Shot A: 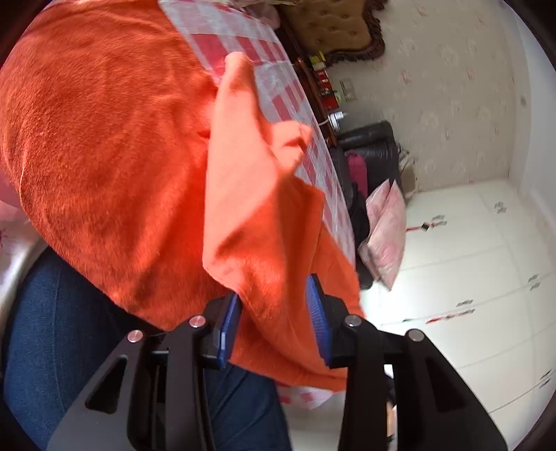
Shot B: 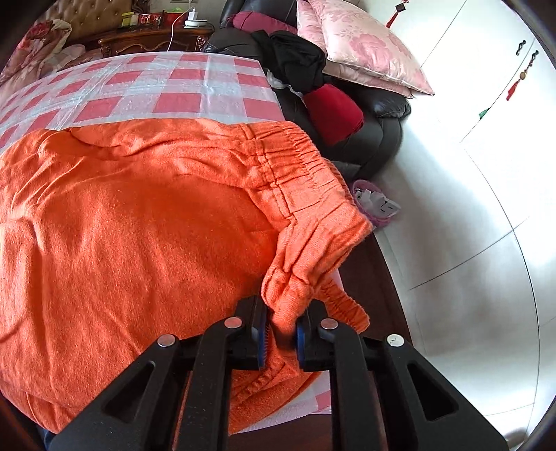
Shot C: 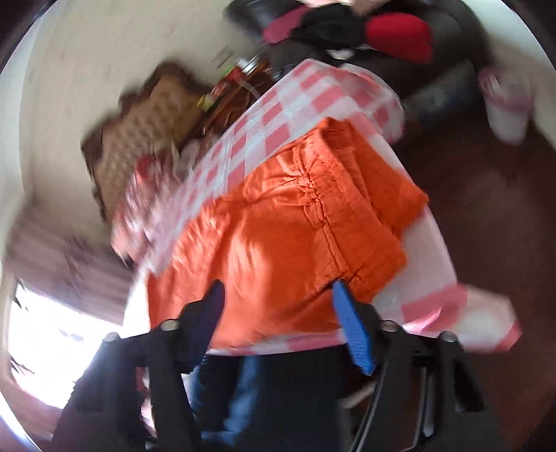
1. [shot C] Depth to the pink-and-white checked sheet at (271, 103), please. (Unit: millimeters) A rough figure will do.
480 mm
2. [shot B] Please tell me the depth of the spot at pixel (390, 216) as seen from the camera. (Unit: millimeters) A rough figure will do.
864 mm
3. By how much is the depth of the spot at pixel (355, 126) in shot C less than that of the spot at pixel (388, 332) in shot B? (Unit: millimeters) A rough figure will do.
635 mm
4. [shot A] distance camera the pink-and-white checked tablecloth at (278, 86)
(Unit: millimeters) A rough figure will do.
312 mm
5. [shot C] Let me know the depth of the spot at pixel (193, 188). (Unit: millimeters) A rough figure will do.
708 mm
